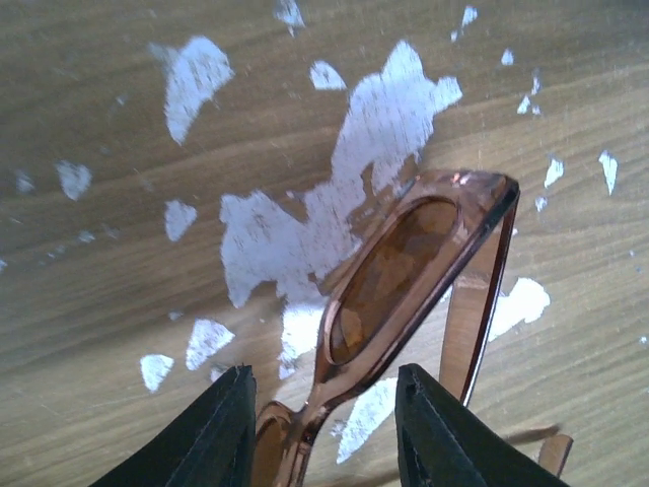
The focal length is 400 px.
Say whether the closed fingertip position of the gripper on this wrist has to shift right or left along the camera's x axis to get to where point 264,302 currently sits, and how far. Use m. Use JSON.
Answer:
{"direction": "left", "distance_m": 0.019}

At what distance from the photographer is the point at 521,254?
14.1 centimetres

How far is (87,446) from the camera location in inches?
4.70

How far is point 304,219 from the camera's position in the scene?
11.9 cm

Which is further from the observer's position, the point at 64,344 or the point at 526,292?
the point at 526,292

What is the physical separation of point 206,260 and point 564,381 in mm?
148

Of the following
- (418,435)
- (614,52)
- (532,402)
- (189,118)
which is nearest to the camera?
(418,435)

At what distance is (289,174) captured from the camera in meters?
0.12

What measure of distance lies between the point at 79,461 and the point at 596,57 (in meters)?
0.21

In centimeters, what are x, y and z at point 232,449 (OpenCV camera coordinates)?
(-1.8, 4.1, 8.0)

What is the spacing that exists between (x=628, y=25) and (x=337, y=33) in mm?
100

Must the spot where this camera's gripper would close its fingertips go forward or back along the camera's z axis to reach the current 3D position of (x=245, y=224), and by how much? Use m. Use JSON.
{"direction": "forward", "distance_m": 0.020}

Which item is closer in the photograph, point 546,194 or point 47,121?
point 47,121

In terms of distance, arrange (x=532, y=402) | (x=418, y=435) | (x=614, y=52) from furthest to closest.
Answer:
(x=532, y=402) > (x=614, y=52) > (x=418, y=435)

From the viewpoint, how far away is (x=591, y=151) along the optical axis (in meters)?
0.14

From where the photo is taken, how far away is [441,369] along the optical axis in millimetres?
142

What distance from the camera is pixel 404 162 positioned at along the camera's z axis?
0.12m

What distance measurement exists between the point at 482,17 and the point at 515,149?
0.04 meters

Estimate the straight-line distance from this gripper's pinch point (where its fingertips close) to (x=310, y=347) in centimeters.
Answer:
3.5

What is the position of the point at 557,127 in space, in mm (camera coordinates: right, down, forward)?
(79, -40, 132)

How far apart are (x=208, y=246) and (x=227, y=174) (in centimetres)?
2.1

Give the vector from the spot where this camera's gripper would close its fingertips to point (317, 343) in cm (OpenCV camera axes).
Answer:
(-0.2, -0.4, 3.1)

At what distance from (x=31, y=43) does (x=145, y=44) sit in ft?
0.08

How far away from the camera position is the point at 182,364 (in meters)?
0.12

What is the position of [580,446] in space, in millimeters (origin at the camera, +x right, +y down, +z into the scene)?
(112, 87, 171)

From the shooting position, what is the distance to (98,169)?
0.338 feet

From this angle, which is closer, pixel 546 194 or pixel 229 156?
pixel 229 156
